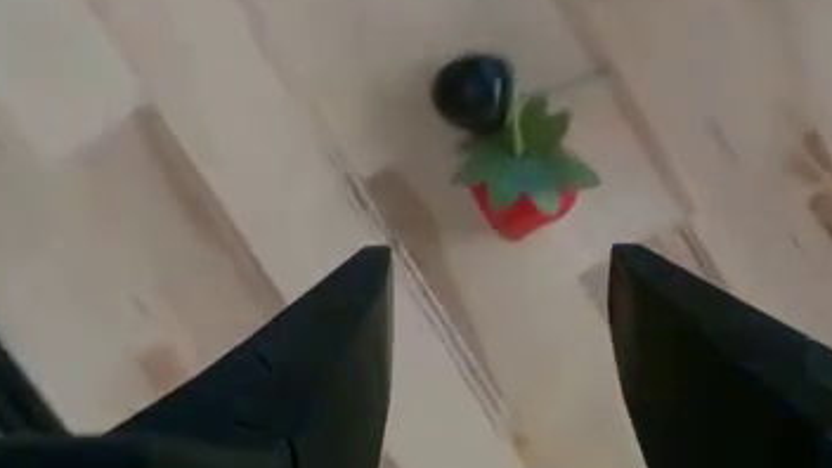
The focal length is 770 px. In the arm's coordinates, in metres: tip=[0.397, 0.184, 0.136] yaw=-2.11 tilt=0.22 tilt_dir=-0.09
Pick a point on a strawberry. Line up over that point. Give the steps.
Strawberry: pixel (525, 176)
Going straight down, the gripper lands at: (510, 141)
Gap right in the picture ≈ 0.005 m
Gap up in the picture ≈ -0.009 m
Picture right, in the arm's axes = (cos(yaw), sin(yaw)) = (cos(-2.11), sin(-2.11)) = (-0.513, -0.858)
Picture up, in the arm's axes = (-sin(yaw), cos(yaw)) = (0.858, -0.513)
Move = gap right × picture right + gap up × picture up = 0.005 × (-0.513, -0.858) + (-0.009) × (0.858, -0.513) = (-0.010, 0.000) m
New position = tip + move = (0.397, 0.184) + (-0.010, 0.000) = (0.387, 0.184) m
Distance to move = √((-0.010)² + 0.000²) = 0.010 m
Lined up to begin with (within 0.02 m)? 0.010 < 0.02, so yes
